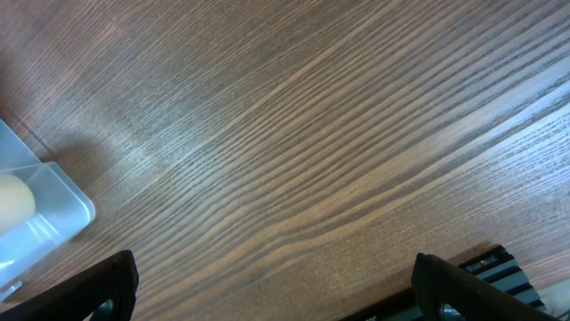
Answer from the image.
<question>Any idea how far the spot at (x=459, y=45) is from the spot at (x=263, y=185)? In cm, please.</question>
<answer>19.6 cm</answer>
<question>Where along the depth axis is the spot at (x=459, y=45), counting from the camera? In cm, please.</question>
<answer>21.7 cm</answer>
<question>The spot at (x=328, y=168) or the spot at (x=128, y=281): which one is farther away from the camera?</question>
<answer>the spot at (x=328, y=168)</answer>
